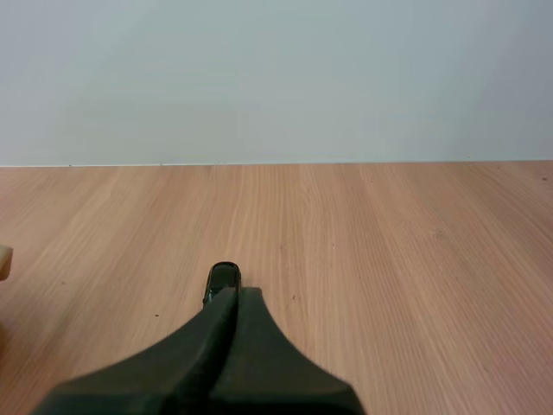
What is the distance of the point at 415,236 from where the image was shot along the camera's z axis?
1.137 feet

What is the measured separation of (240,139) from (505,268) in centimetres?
34.3

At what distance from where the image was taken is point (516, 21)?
384 millimetres

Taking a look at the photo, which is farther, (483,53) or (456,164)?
(456,164)

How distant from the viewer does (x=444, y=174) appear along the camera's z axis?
1.481ft

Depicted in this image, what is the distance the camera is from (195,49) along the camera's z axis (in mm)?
400

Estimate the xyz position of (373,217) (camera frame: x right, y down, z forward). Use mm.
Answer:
(106, 7, 375)

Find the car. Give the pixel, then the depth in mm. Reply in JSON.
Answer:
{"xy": [221, 280], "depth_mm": 264}

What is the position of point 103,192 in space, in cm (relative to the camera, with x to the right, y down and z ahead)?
(-22.7, -2.4, 43.2)

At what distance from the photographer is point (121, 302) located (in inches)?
11.13

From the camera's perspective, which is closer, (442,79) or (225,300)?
(225,300)

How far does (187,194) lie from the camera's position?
0.422 m

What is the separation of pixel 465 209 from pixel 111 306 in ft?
1.245

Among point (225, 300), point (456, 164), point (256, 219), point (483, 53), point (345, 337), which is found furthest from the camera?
point (456, 164)

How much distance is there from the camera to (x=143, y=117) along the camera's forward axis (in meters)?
0.449

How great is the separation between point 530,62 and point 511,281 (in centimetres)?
29.0

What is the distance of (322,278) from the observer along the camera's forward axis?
0.301 m

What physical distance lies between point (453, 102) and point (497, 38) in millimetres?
81
